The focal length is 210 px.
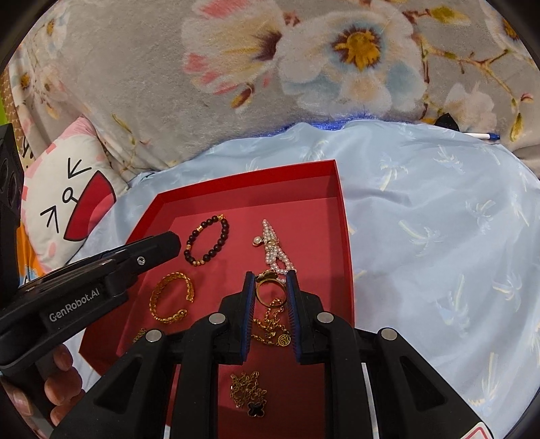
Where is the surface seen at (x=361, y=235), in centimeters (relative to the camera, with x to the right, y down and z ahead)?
(8.5, 0.8, 18.4)

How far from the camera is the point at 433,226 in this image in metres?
0.16

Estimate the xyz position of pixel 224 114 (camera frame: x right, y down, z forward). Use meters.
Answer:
(-0.082, -0.198, 0.323)

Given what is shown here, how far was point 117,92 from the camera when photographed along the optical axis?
26.7 cm

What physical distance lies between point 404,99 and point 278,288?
32.6cm

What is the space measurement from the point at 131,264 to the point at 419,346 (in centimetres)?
19.4

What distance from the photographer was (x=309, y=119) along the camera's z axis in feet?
1.02

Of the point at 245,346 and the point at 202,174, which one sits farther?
the point at 202,174

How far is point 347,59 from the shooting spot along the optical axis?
0.20 meters

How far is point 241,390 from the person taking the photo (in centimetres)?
11.9

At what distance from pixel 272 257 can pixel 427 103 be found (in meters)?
0.34

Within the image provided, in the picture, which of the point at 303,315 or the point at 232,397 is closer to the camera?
the point at 303,315

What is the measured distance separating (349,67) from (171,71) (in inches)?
11.04

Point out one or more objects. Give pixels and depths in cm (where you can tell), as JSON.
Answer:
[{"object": "round charm", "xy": [284, 340], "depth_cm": 14.2}, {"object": "gold ring", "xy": [267, 290]}]

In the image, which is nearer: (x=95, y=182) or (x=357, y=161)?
(x=357, y=161)

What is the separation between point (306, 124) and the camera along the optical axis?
286 mm

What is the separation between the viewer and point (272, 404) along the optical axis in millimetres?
109

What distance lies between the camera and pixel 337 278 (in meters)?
0.16
